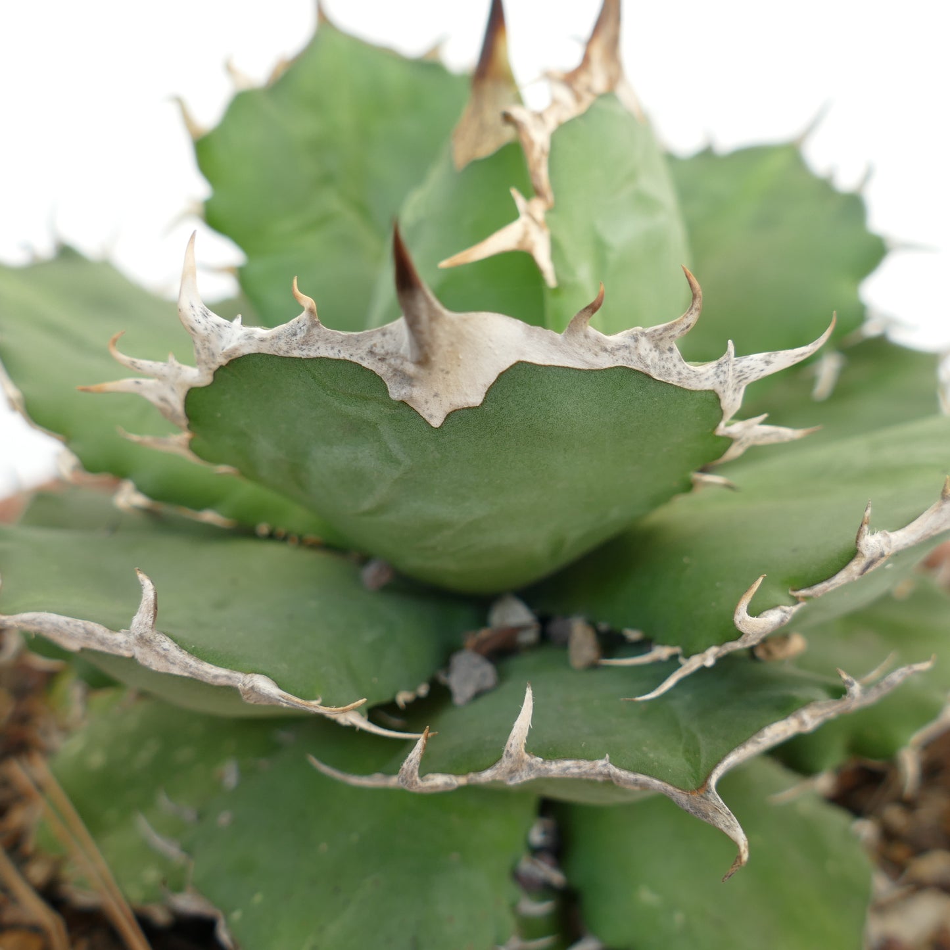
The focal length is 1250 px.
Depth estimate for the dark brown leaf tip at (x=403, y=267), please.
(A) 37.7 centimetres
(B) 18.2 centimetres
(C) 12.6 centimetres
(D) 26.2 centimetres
(C) 12.6 centimetres
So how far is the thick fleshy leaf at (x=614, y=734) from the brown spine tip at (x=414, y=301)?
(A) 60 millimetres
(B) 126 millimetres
(A) 60 millimetres
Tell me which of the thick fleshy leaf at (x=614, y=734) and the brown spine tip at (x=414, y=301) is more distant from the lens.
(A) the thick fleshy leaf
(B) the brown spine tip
(A) the thick fleshy leaf
